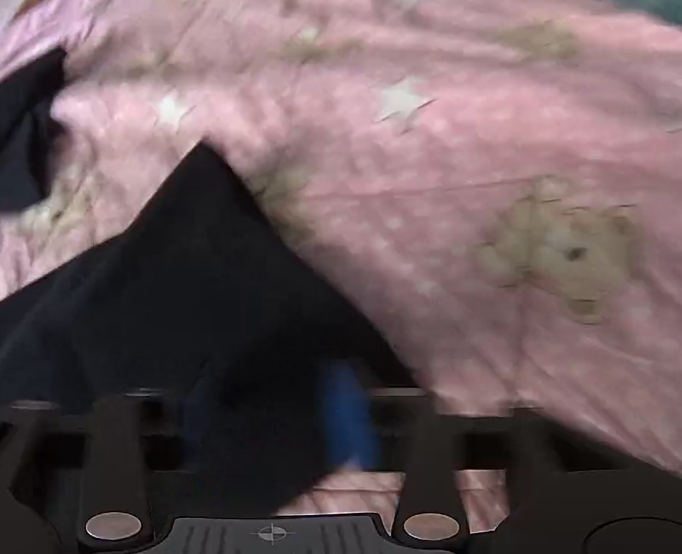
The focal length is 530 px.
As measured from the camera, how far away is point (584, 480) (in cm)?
6.7

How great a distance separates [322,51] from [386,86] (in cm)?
5.9

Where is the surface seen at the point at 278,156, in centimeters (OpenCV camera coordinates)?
(-2.9, -5.7, 24.7)

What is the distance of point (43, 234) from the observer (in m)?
0.262

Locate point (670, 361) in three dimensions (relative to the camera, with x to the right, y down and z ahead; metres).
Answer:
(0.113, 0.030, 0.156)

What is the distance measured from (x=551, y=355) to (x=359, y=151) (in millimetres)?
124

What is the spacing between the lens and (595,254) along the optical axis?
183 millimetres

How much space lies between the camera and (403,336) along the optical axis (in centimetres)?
18.7

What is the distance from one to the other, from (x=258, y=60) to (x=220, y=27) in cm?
6.8

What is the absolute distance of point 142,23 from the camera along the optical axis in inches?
14.79

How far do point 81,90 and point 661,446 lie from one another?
0.379 m

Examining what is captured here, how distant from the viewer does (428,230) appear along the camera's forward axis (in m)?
0.208

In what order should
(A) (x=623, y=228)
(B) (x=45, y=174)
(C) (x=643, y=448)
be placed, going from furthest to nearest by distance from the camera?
(B) (x=45, y=174)
(A) (x=623, y=228)
(C) (x=643, y=448)

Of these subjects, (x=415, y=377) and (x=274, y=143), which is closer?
(x=415, y=377)

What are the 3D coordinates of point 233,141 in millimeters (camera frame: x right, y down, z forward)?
(-54, -69, 261)

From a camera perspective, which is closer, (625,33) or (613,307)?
(613,307)

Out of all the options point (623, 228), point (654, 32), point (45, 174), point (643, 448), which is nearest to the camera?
point (643, 448)

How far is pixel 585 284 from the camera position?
179mm

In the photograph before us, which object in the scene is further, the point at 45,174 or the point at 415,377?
the point at 45,174

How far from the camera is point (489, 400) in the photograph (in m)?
0.168

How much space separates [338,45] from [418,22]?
0.160 ft

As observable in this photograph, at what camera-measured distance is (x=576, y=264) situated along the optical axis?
18.4 cm

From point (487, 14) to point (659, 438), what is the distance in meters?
0.238
